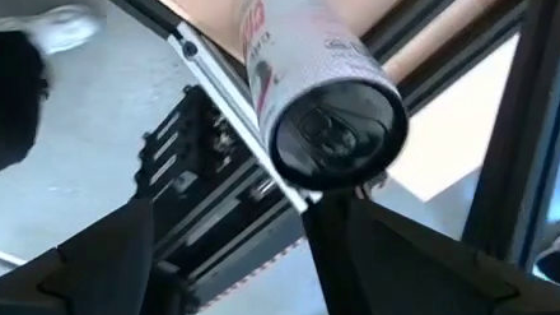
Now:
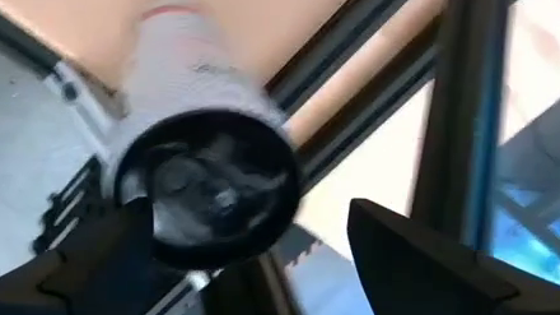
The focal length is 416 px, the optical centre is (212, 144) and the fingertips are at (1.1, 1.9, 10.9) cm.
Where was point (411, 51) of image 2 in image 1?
[502, 5]
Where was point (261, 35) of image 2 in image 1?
out of view
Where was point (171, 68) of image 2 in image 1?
[306, 43]
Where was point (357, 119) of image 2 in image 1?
[445, 66]
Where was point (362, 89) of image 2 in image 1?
[451, 40]
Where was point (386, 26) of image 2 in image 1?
out of view
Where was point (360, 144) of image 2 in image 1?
[446, 90]
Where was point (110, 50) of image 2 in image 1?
[221, 11]
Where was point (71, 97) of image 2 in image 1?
[191, 54]
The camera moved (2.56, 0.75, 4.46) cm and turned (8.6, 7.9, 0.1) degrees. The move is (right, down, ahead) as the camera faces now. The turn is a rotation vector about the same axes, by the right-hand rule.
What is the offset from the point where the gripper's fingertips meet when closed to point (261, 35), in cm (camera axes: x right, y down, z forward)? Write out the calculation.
Same point in image 1: out of view, so can't triangulate
Estimated depth ≈ 22.6 cm
Right of the camera = (x − centre x) × depth / focal length = (261 − 212) × 22.6 / 416 = 2.7 cm
Down from the camera = (y − centre y) × depth / focal length = (35 − 144) × 22.6 / 416 = -5.9 cm
From the fingertips = (right, down, depth) − fingertips = (2.7, -5.9, 22.6) − (1.1, 1.9, 10.9) = (1.6, -7.8, 11.7) cm
Is that point where the fingertips would close? no
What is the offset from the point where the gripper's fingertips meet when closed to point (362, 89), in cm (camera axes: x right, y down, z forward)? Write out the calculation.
Same point in image 1: (451, 40)
Lens distortion: small, but there's too little parallax to triangulate reliably
Estimated depth ≈ 24.4 cm
Right of the camera = (x − centre x) × depth / focal length = (362 − 212) × 24.4 / 416 = 8.8 cm
Down from the camera = (y − centre y) × depth / focal length = (89 − 144) × 24.4 / 416 = -3.2 cm
From the fingertips = (right, down, depth) − fingertips = (8.8, -3.2, 24.4) − (1.1, 1.9, 10.9) = (7.7, -5.1, 13.5) cm
Is that point where the fingertips would close? no
